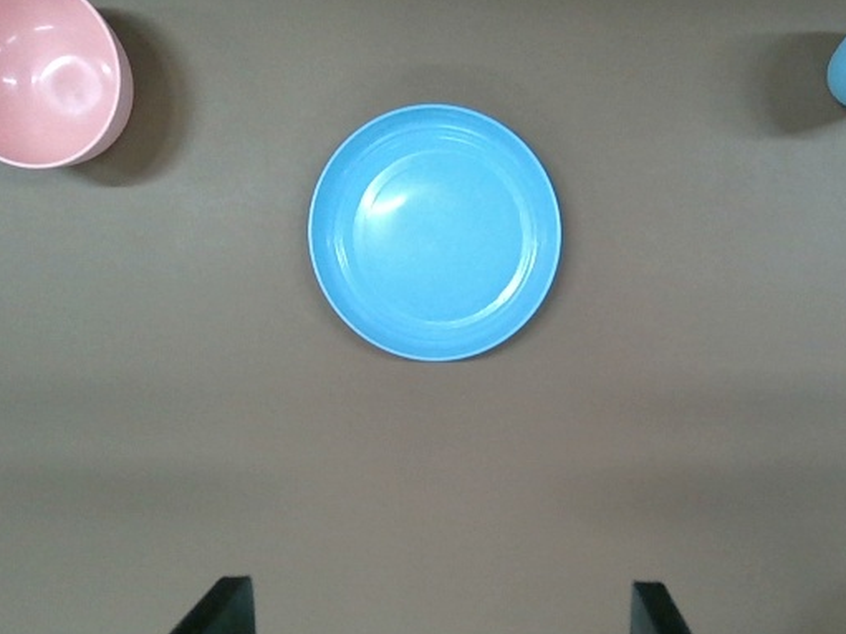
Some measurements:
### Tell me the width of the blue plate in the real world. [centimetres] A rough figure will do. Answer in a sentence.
The real-world width of the blue plate is close to 20 centimetres.

